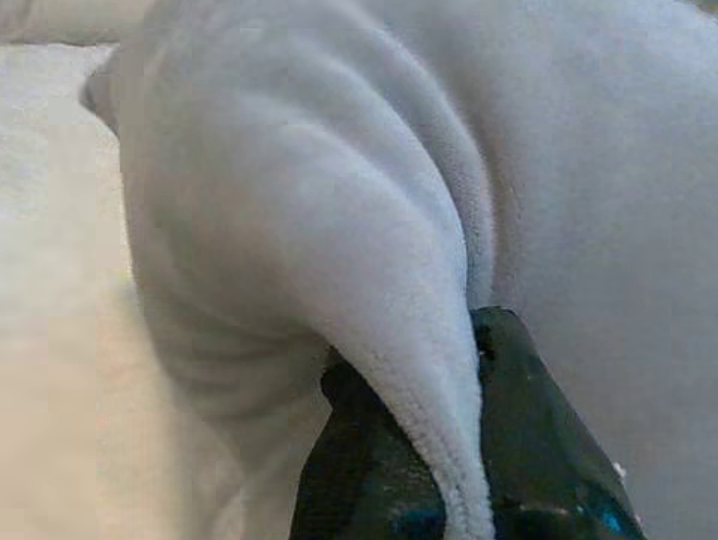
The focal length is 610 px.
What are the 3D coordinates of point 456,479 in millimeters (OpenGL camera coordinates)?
(9, -21, -58)

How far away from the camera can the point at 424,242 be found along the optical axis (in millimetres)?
73

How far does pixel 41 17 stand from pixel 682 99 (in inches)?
38.53

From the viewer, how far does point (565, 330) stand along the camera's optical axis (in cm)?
10.1

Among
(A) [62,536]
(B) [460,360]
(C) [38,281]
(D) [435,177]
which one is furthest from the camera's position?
(C) [38,281]

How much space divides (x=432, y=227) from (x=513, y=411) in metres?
0.026

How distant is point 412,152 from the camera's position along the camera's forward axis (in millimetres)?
91

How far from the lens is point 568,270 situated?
0.334ft

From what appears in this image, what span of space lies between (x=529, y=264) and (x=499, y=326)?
0.104 ft

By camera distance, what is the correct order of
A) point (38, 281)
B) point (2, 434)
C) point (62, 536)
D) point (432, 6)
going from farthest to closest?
1. point (38, 281)
2. point (2, 434)
3. point (62, 536)
4. point (432, 6)

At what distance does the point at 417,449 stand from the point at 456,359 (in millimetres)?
10

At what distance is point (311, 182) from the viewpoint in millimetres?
81

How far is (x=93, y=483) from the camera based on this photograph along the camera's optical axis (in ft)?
1.005

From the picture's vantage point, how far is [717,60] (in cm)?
11.8

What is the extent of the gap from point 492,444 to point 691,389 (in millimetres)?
53

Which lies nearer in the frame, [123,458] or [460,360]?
[460,360]

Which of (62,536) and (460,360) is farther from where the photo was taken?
(62,536)

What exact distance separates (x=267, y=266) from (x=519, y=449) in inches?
1.57

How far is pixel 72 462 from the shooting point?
0.317 meters

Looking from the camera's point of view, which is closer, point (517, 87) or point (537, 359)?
point (537, 359)

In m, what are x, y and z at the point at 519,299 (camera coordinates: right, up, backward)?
(0.027, -0.005, -0.100)

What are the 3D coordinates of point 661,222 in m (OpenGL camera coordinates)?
(0.053, 0.008, -0.104)

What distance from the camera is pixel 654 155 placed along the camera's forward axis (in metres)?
0.107
